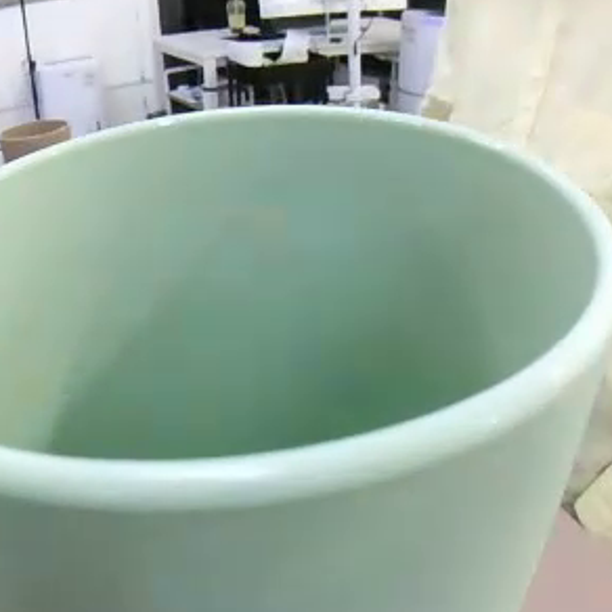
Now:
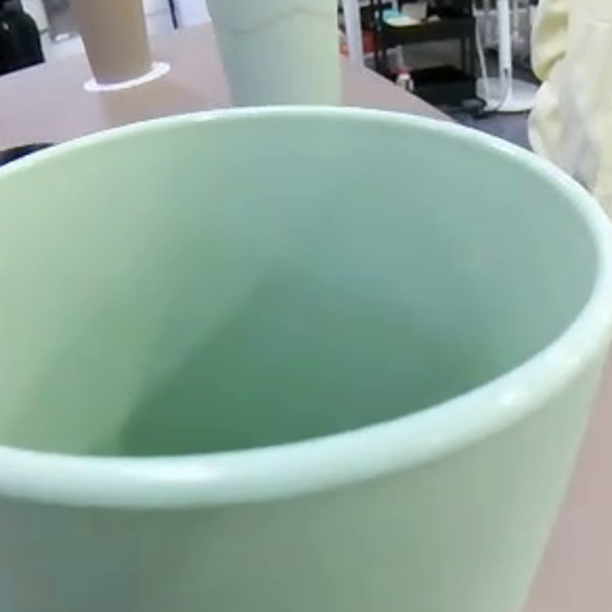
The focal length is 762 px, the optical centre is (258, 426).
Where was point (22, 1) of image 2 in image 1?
out of view
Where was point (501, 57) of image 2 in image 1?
hidden
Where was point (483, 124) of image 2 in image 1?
hidden
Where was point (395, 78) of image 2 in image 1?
hidden
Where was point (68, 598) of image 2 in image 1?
on the gripper
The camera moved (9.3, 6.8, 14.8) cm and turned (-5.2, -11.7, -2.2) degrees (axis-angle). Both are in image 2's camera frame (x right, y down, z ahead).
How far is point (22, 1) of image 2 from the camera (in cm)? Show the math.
Match in image 1: out of view, so can't triangulate
Depth by eye ≈ 327.2 cm
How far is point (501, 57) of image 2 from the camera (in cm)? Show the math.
Match in image 1: hidden, so can't triangulate
Depth by eye ≈ 262.1 cm
